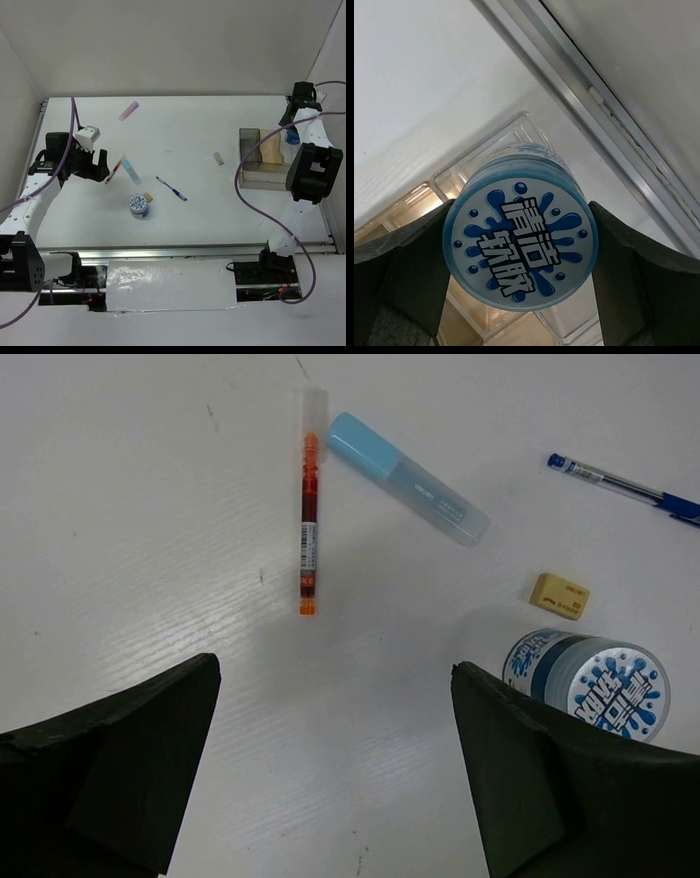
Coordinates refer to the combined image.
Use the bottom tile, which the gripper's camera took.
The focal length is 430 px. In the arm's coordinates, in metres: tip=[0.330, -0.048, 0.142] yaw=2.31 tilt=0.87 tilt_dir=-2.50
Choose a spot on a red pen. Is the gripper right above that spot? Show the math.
Red pen: pixel (309, 518)
Where the gripper would land: (319, 641)
Offset right in the image ≈ -0.007 m
Offset up in the image ≈ 0.077 m
Image right, in the arm's axes = (cos(yaw), sin(yaw)) = (cos(2.31), sin(2.31)) = (-0.674, 0.739)
Image up, in the arm's axes = (-sin(yaw), cos(yaw)) = (-0.739, -0.674)
Move = offset right × image right + offset up × image up = -0.007 × (-0.674, 0.739) + 0.077 × (-0.739, -0.674) = (-0.052, -0.057) m
New position = tip + move = (0.330, -0.048) + (-0.052, -0.057) = (0.278, -0.105) m
Length of the move = √((-0.052)² + (-0.057)²) = 0.077 m
Lined up (within 0.02 m)? 0.077 ≥ 0.02, so no
